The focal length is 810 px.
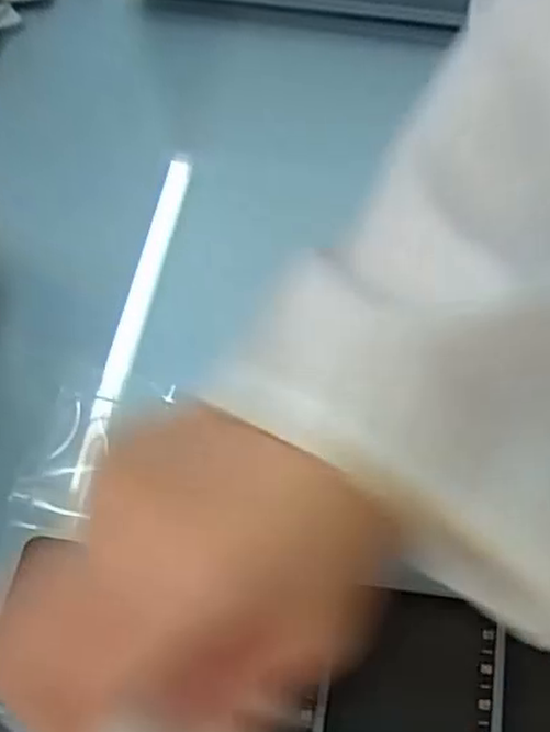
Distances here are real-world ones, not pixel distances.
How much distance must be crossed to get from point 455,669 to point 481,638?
1.4 cm

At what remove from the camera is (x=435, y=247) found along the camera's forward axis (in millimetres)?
232

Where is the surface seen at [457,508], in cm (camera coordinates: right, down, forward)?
(4.7, 3.7, 20.4)

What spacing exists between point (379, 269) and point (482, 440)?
0.056 metres

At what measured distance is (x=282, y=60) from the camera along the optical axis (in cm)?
45.9

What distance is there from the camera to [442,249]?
0.231 m

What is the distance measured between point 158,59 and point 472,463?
339 mm

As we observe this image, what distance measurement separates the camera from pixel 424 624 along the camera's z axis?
243 millimetres

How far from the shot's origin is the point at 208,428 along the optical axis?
0.213m

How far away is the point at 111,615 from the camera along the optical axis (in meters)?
0.183

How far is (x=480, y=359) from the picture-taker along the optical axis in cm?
20.3

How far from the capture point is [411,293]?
0.221 m

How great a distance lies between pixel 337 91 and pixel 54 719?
36.9 centimetres

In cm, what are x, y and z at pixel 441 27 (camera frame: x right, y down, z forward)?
(8.1, -15.6, 42.7)

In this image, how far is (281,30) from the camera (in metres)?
0.446

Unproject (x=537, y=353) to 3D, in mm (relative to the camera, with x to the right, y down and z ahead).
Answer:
(68, -2, 210)

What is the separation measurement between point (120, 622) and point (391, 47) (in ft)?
1.140
